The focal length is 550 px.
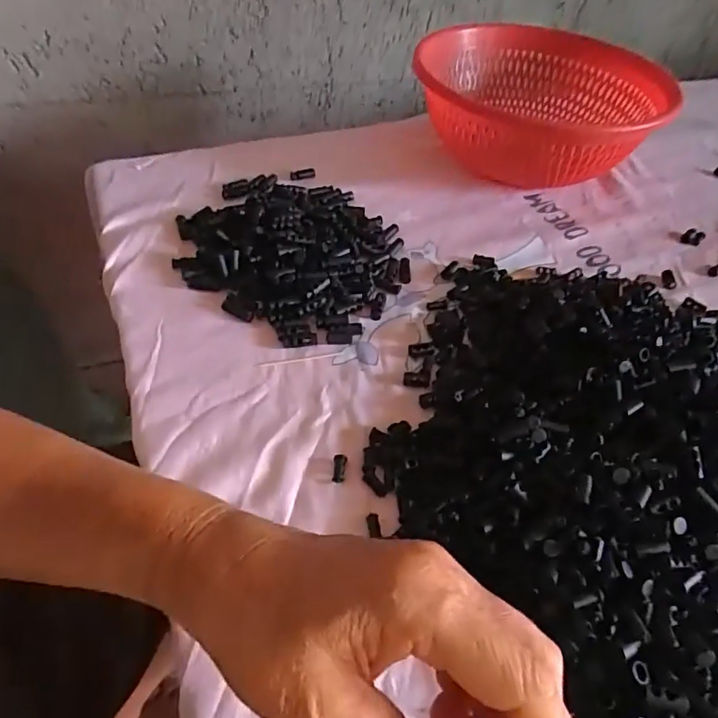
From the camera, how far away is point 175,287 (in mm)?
434

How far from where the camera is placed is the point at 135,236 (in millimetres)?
466

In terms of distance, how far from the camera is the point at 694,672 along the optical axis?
24.2 centimetres

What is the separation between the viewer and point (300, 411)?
0.359 metres

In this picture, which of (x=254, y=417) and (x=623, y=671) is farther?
(x=254, y=417)

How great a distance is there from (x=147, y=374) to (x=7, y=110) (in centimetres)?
56.9

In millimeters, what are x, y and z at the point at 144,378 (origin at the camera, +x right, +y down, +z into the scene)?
(-144, 13, 367)

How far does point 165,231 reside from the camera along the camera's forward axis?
47.7 centimetres

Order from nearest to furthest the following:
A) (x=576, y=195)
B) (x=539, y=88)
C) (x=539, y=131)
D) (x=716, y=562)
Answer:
(x=716, y=562) < (x=539, y=131) < (x=576, y=195) < (x=539, y=88)

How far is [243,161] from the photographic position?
1.821 feet

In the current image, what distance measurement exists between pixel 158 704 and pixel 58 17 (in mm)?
859

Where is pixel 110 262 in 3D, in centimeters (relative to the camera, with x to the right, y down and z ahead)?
(-20.3, -7.9, 44.7)

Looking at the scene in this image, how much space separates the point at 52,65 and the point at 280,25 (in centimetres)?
30.5

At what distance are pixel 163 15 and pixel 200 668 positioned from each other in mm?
753

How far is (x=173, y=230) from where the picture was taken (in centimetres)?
48.0

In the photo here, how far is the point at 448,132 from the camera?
542mm

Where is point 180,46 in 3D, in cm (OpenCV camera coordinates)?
(-24.2, -42.3, 74.0)

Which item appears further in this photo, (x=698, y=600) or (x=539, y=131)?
(x=539, y=131)

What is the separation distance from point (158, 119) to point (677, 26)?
88.9 cm

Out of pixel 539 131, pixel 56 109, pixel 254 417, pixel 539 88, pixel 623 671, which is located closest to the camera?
pixel 623 671

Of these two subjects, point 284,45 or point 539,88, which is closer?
point 539,88

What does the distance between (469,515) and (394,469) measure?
2.04 inches

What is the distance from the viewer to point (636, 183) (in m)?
0.586
